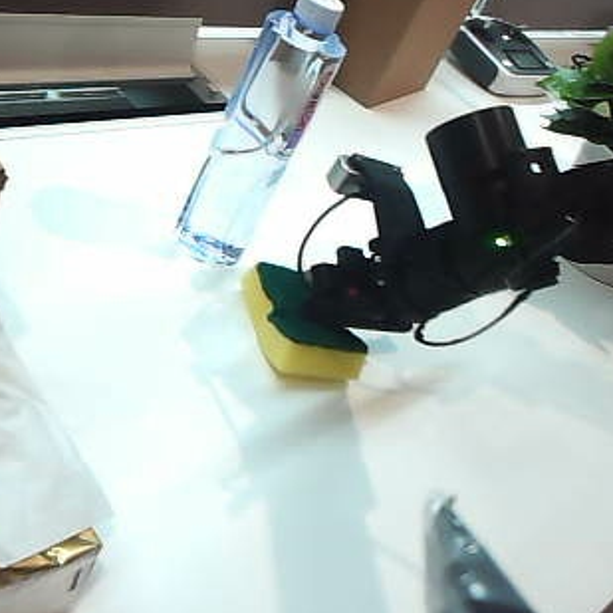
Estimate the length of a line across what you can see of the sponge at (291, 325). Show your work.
Physical span ≈ 10.5 cm
Edges: (245, 276), (343, 380)
Apparent span = sqrt((343 - 245)^2 + (380 - 276)^2) = 143 px
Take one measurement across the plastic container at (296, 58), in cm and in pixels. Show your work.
Physical span ≈ 5.8 cm
Edges: (226, 107), (296, 142)
Apparent span = sqrt((296 - 226)^2 + (142 - 107)^2) = 78 px
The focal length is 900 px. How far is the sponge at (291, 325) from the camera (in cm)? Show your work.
Depth = focal length * physical span / apparent span = 900 * 10.5 / 143 = 66.1 cm
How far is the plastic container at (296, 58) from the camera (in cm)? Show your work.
Depth = focal length * physical span / apparent span = 900 * 5.8 / 78 = 66.9 cm
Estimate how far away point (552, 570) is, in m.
0.596
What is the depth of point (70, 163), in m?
0.763
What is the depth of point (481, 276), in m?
0.577
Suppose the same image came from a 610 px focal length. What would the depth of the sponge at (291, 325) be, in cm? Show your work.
Depth = focal length * physical span / apparent span = 610 * 10.5 / 143 = 44.8 cm
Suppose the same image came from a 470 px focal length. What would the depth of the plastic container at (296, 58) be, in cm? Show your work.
Depth = focal length * physical span / apparent span = 470 * 5.8 / 78 = 34.9 cm
